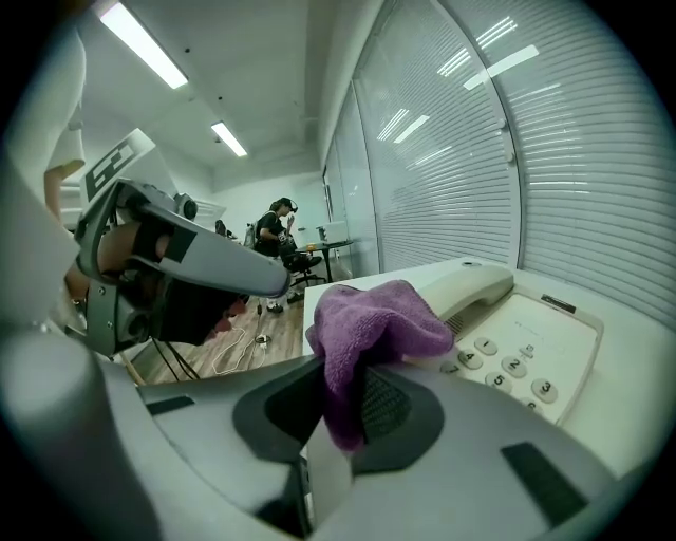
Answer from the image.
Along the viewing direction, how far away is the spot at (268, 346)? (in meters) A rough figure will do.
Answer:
1.4
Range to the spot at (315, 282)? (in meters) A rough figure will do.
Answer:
2.9
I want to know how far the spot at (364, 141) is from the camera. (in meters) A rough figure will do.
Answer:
1.2
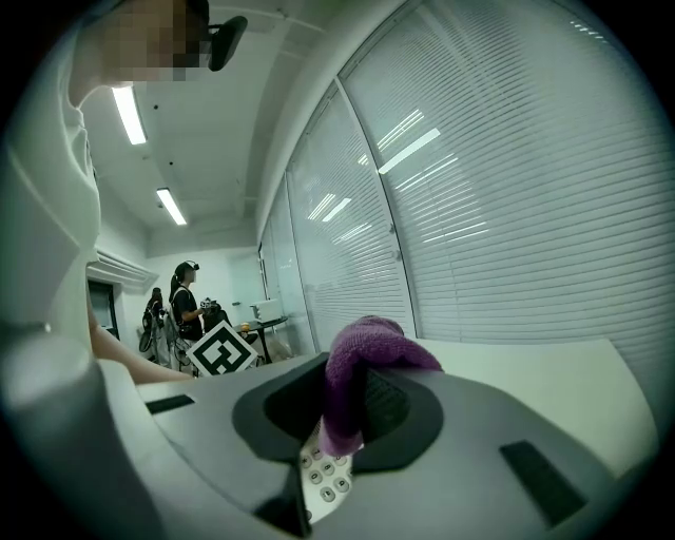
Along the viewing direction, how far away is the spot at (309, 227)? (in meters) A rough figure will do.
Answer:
1.2
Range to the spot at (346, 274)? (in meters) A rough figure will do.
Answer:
0.9
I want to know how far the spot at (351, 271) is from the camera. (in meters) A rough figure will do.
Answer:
0.9
